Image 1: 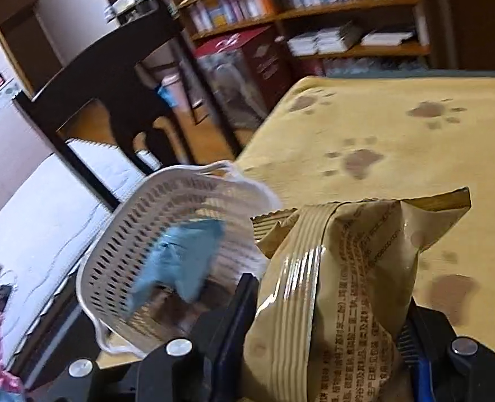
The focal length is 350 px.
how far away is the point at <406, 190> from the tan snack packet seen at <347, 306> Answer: About 25.0cm.
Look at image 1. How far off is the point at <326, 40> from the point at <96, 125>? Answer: About 314.5cm, straight-line.
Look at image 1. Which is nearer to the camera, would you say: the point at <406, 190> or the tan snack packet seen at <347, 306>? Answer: The tan snack packet seen at <347, 306> is nearer the lens.
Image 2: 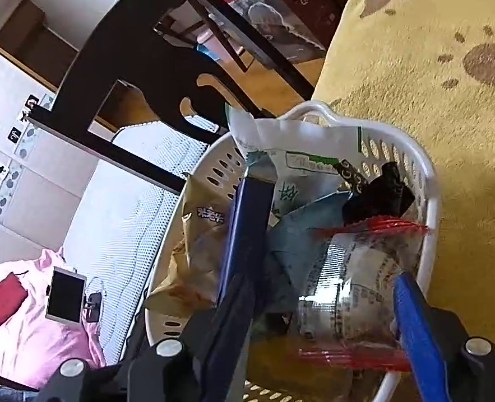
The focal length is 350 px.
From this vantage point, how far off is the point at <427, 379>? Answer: Somewhere near 6.8cm.
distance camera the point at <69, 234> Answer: 238.1cm from the camera.
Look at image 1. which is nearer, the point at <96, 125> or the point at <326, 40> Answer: Pretty sure it's the point at <326, 40>.
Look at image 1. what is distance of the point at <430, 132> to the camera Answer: About 32.7cm.
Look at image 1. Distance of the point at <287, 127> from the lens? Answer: The depth is 42.7cm.
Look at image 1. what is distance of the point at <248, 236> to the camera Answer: It's roughly 32.3cm from the lens.
